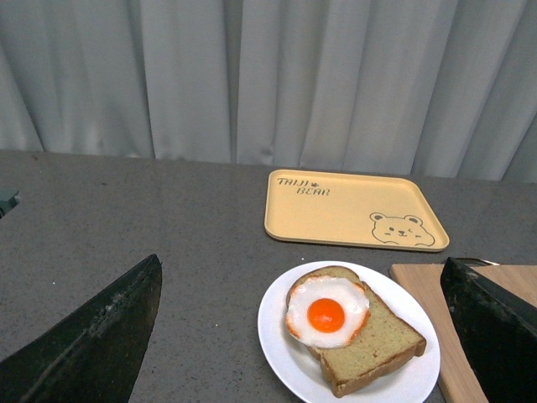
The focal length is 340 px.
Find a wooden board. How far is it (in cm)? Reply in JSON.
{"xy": [418, 279], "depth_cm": 47.2}
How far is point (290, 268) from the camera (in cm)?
49.1
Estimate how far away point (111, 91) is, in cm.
67.0
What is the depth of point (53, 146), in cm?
76.5
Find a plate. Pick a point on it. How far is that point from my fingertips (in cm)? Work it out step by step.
Where the fingertips would meet: at (302, 267), depth ≈ 10.2 cm
Plate: at (409, 384), depth ≈ 33.5 cm
Forward = object depth - fingertip depth = 33.5 - 10.2 = 23.3 cm
Right of the fingertips ≈ 13.2 cm
Down from the fingertips ≈ 16.1 cm
Distance = √(forward² + right² + down²) = √(23.3² + 13.2² + 16.1²) = 31.2 cm
